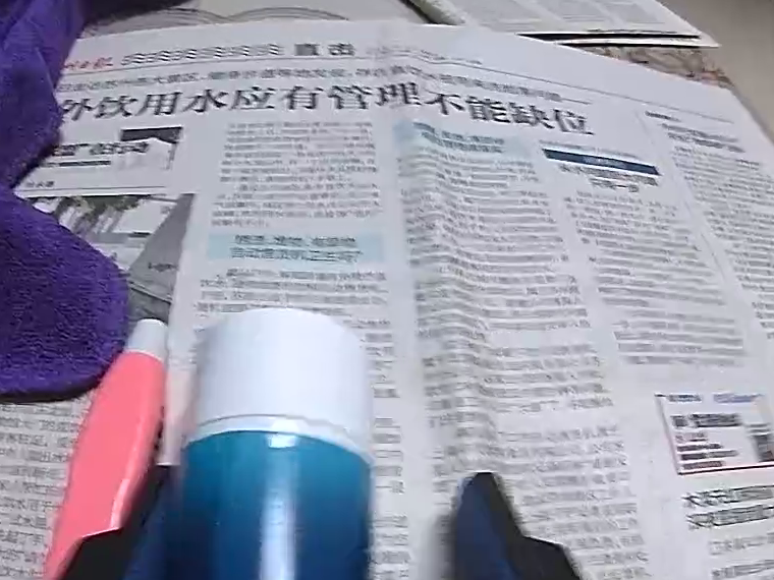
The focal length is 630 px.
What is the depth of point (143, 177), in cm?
19.1
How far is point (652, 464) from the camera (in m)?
0.134
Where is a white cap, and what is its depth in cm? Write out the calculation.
Pixel: (273, 368)
Endpoints: (196, 371), (369, 384)
Size in the image = sqrt((369 - 196)**2 + (384 - 371)**2) = 173 px
Physical size ~ 3.2 cm
Depth = focal length * physical size / size in the image = 630 * 3.2 / 173 = 11.7 cm
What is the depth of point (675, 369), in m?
0.152
